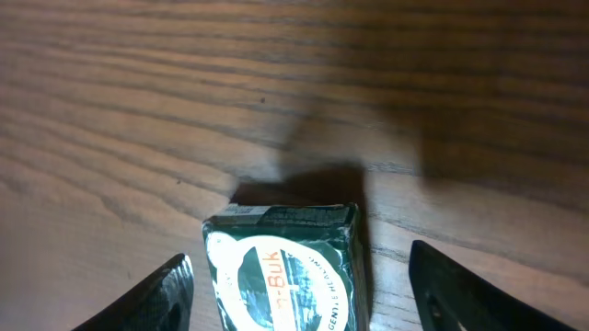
> How much more forward travel do the fingers need to be level with the small green Zam-Buk box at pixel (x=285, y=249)?
0.6 in
